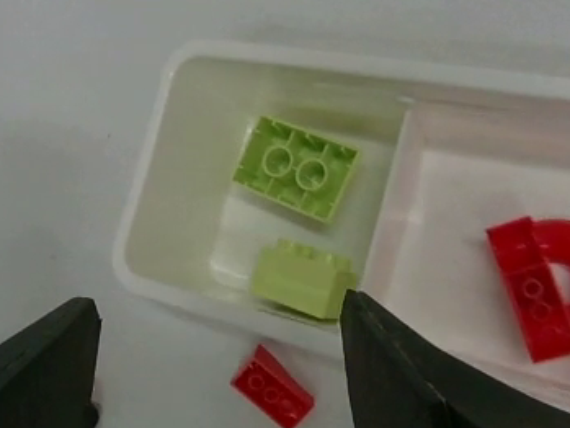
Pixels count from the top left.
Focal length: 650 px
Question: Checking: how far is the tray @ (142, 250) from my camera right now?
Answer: around 9.7 inches

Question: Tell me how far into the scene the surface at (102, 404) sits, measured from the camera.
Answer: around 11.8 inches

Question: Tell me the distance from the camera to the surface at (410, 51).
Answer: around 10.9 inches

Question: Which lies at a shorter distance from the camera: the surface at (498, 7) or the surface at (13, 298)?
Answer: the surface at (498, 7)

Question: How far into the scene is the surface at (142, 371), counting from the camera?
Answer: around 11.6 inches

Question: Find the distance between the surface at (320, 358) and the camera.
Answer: around 10.5 inches

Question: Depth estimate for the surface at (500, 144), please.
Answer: around 9.6 inches

